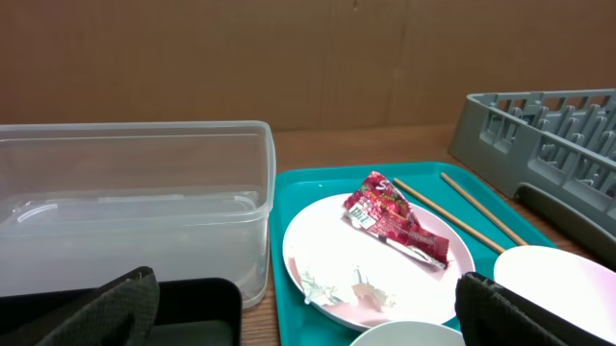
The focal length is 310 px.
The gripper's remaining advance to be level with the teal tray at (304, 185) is thirty-two centimetres.
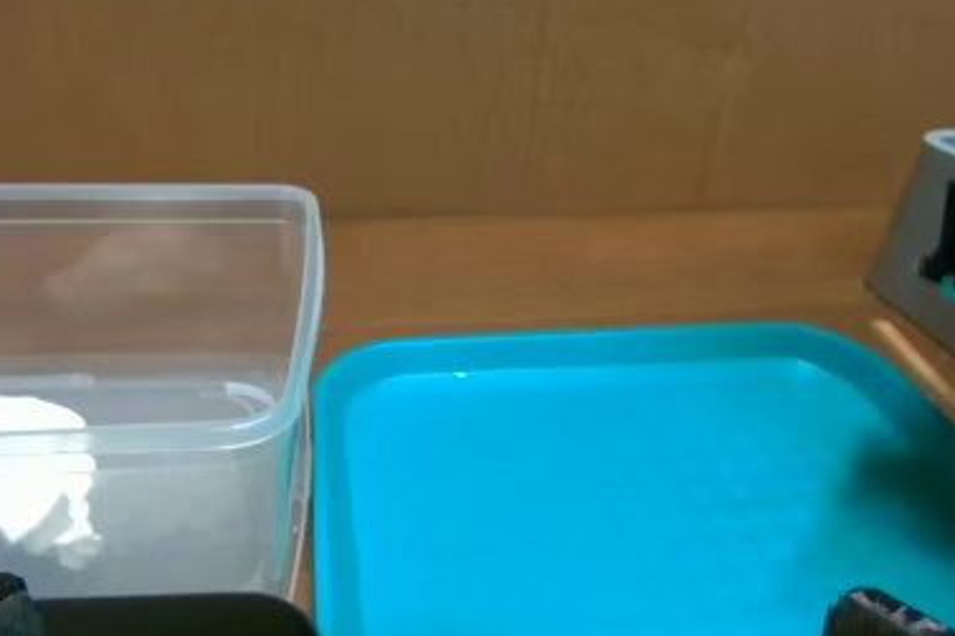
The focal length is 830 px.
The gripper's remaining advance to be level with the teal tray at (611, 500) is twenty-two centimetres.
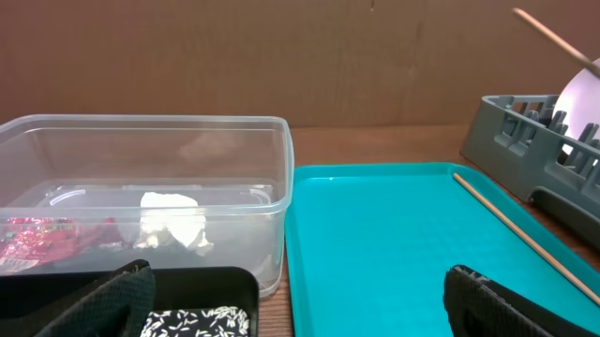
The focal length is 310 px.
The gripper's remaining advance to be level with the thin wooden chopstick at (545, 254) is nineteen centimetres.
